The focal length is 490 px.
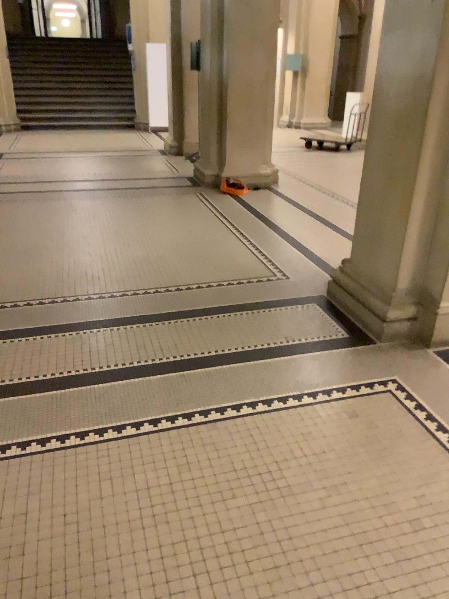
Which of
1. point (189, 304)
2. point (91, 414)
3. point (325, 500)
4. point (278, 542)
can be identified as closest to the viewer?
point (278, 542)

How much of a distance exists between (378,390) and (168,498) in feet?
3.99

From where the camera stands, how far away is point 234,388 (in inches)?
99.1

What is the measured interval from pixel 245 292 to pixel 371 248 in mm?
931

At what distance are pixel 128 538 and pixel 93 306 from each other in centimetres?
190

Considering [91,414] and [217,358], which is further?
[217,358]

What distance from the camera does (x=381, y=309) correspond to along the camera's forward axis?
119 inches

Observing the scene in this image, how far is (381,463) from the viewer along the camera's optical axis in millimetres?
2041

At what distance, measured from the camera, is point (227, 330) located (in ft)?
10.0

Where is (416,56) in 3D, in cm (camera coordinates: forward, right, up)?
(250, 97, 120)

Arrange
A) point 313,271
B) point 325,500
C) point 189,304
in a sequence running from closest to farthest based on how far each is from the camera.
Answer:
point 325,500 → point 189,304 → point 313,271

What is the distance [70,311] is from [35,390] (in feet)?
2.96

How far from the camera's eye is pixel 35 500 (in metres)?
1.84

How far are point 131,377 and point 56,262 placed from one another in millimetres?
1881

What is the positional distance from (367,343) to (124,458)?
5.19ft

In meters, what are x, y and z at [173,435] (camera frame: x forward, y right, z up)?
(2.19, -0.22, -0.63)

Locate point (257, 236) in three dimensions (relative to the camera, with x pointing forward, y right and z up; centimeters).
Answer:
(473, 32, 54)

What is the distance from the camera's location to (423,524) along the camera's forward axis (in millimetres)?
1781

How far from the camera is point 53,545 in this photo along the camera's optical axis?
1672 millimetres

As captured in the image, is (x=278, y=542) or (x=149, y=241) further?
(x=149, y=241)

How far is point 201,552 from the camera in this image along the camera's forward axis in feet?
5.44

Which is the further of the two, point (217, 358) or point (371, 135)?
point (371, 135)

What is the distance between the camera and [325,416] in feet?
7.60
